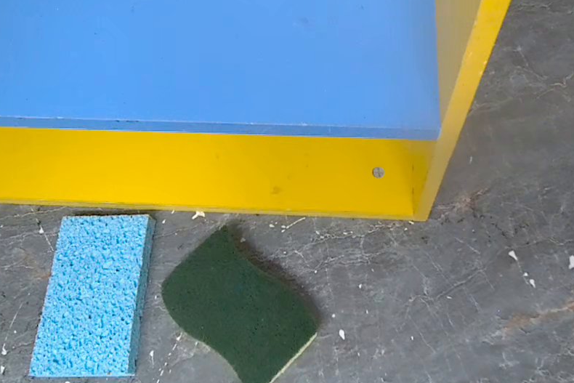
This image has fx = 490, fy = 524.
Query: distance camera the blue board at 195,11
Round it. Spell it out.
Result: Thirty-three centimetres
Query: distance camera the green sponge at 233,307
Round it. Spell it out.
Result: Thirty-seven centimetres
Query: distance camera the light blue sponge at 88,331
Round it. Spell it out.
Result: Thirty-eight centimetres
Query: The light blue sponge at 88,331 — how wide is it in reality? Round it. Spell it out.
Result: Eight centimetres
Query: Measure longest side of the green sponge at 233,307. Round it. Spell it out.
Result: Eleven centimetres
